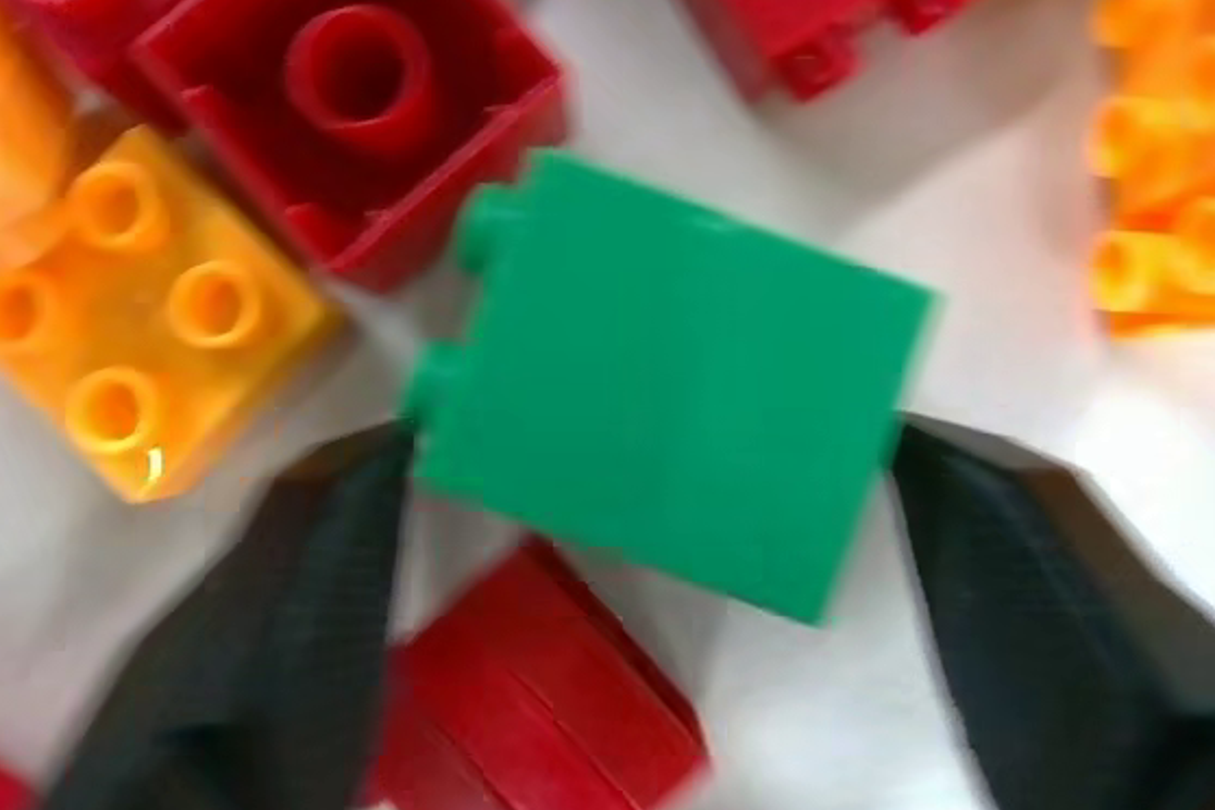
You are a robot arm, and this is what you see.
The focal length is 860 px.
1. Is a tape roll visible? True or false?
False.
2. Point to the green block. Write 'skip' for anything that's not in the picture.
(665,406)
